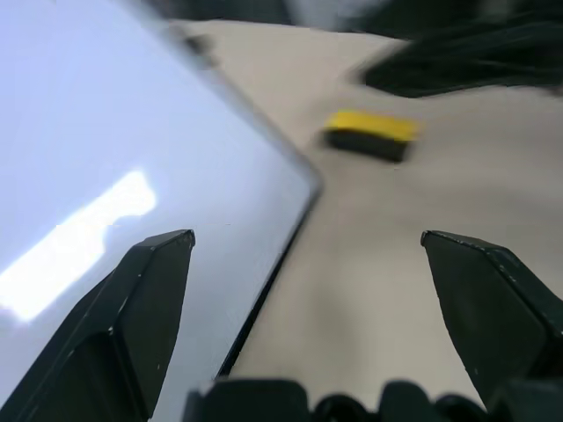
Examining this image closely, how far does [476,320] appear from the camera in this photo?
76 mm

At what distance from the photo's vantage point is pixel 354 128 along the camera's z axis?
0.27 meters

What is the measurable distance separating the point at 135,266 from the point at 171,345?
0.02 metres

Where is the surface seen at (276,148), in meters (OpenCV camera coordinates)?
(-0.003, -0.044, 0.234)

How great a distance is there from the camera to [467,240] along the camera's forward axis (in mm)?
85

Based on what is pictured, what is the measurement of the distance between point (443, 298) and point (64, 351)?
86 millimetres

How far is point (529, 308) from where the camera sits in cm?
6.3

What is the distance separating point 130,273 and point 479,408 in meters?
0.07

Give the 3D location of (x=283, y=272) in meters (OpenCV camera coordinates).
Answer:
(0.002, 0.037, 0.214)

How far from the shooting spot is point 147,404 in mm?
67

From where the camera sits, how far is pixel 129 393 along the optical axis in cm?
6.4

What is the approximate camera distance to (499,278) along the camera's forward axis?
70 millimetres

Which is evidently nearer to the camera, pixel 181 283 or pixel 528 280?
pixel 528 280

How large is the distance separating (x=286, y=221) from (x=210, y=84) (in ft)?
0.32

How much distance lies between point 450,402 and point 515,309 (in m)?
0.02

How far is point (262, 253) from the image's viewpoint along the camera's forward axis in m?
0.19

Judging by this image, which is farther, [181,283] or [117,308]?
[181,283]

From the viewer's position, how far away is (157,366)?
0.237ft

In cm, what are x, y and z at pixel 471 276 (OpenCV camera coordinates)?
(4.4, 1.5, 7.9)
